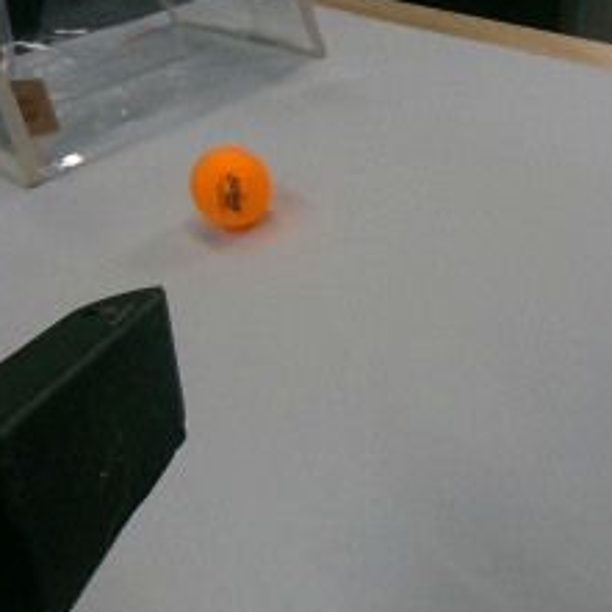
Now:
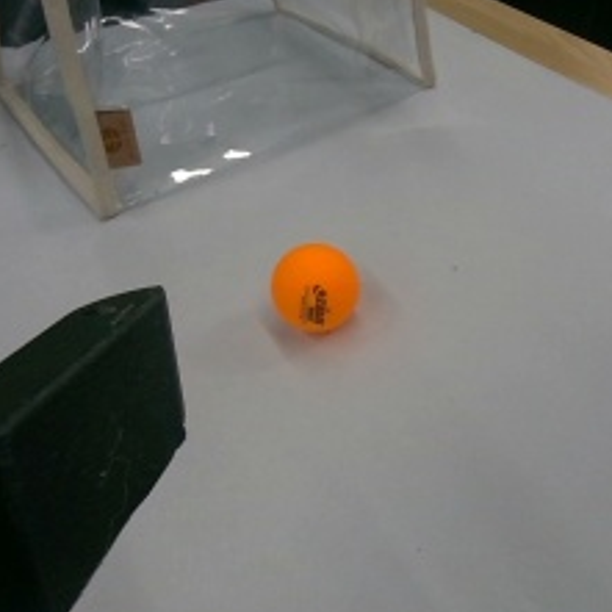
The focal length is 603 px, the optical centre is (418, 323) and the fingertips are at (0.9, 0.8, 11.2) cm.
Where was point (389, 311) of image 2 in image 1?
[303, 208]
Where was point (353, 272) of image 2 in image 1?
[263, 169]
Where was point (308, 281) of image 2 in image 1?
[221, 172]
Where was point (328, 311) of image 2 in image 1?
[244, 198]
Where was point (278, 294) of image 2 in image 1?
[197, 194]
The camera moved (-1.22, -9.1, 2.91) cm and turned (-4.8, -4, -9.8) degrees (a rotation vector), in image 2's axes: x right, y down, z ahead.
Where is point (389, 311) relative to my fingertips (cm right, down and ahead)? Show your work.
In image 1: (303, 208)
Lens distortion: small
Without the rotation = (303, 208) rotated by (4.8, 4, 9.8) degrees = (370, 142)
Disparity in y = 142 - 311 = -169 px
Pixels from centre = 142 - 323 = -181 px
Depth = (focal length · move down - pixels from centre · move ahead) / disparity = (603 · (-9.1) - (-181) · 2.91) / (-169) = (-5487.3 - (-526.71)) / (-169) = -4960.59 / (-169) = 29.4 cm
Right of the camera = (x - centre x) · depth / focal length = (389 - 418) · 29.4 / 603 = -1.4 cm
Down from the camera = (y - centre y) · depth / focal length = (311 - 323) · 29.4 / 603 = -0.6 cm
Offset = (right, down, depth) - fingertips = (-1.4, -0.6, 29.4) - (0.9, 0.8, 11.2) = (-2.3, -1.4, 18.2) cm
Between the fingers? no
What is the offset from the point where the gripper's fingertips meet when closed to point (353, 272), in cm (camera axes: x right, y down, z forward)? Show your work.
In image 1: (263, 169)
Lens distortion: small
Without the rotation = (263, 169) rotated by (4.8, 4, 9.8) degrees = (336, 96)
Disparity in y = 96 - 272 = -176 px
Pixels from centre = 96 - 323 = -227 px
Depth = (focal length · move down - pixels from centre · move ahead) / disparity = (603 · (-9.1) - (-227) · 2.91) / (-176) = (-5487.3 - (-660.57)) / (-176) = -4826.73 / (-176) = 27.4 cm
Right of the camera = (x - centre x) · depth / focal length = (353 - 418) · 27.4 / 603 = -3.0 cm
Down from the camera = (y - centre y) · depth / focal length = (272 - 323) · 27.4 / 603 = -2.3 cm
Offset = (right, down, depth) - fingertips = (-3.0, -2.3, 27.4) - (0.9, 0.8, 11.2) = (-3.9, -3.1, 16.2) cm
Between the fingers? no
